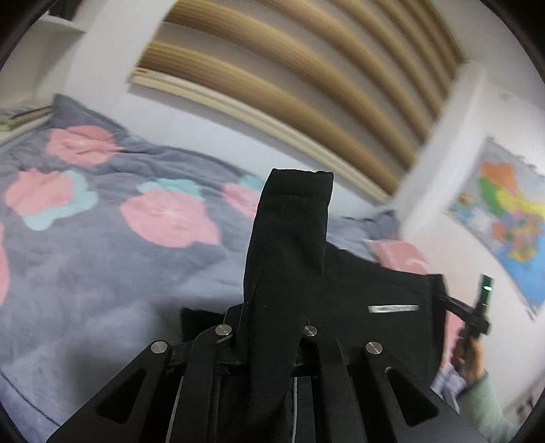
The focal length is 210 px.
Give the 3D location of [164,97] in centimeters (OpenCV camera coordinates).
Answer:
(-36.5, -47.3, 56.7)

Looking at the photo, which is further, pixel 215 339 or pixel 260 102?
pixel 260 102

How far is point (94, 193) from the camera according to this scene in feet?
1.117

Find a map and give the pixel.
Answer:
[511,218]

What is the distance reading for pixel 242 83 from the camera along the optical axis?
593mm

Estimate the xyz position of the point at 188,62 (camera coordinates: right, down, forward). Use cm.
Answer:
(-26.4, -56.5, 49.3)

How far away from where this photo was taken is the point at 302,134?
76.3 cm

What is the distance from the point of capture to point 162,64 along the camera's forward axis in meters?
0.469

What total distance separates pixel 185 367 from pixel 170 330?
0.222 m

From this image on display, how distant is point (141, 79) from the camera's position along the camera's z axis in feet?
1.567

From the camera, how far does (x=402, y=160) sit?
0.949m

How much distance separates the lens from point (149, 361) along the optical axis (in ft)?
0.181

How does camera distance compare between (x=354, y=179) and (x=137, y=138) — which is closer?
(x=137, y=138)

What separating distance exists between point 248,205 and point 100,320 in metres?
0.552

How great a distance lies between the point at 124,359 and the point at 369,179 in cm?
114.7

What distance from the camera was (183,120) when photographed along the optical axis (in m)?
0.642

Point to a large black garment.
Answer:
[375, 290]

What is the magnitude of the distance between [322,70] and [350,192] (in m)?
0.624
